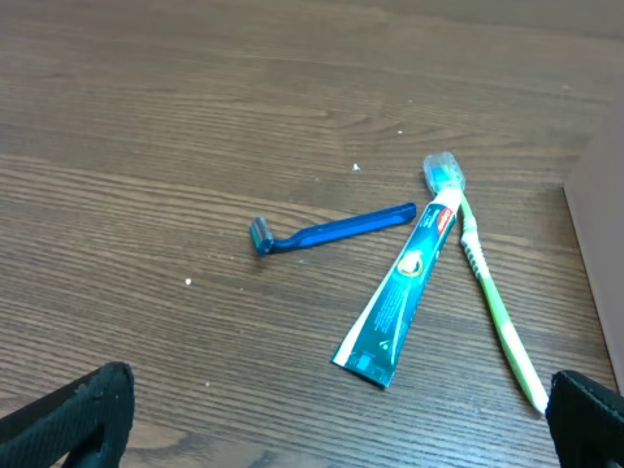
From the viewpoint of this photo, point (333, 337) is 9.4 inches away.
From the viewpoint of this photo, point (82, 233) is 11.5 inches away.
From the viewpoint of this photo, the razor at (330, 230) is 11.1 inches away.
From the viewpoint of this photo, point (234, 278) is 10.4 inches away.
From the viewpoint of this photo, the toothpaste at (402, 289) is 9.5 inches away.
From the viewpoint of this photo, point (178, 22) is 19.9 inches away.
